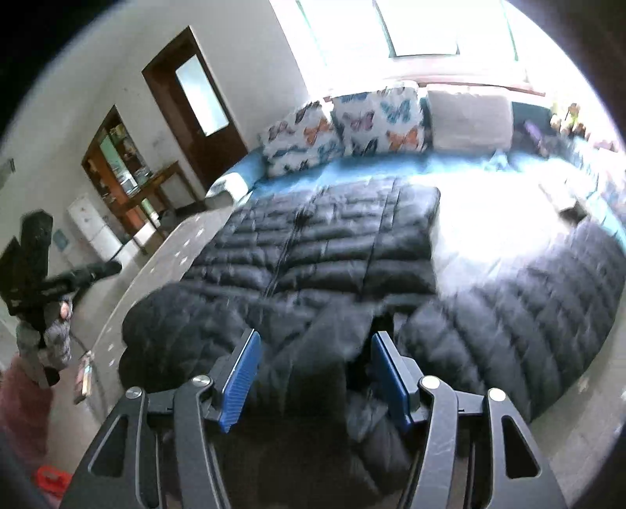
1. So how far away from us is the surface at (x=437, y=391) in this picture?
6.4 cm
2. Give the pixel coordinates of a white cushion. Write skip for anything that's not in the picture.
(x=470, y=118)
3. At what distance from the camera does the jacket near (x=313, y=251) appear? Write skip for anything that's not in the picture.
34.9 cm
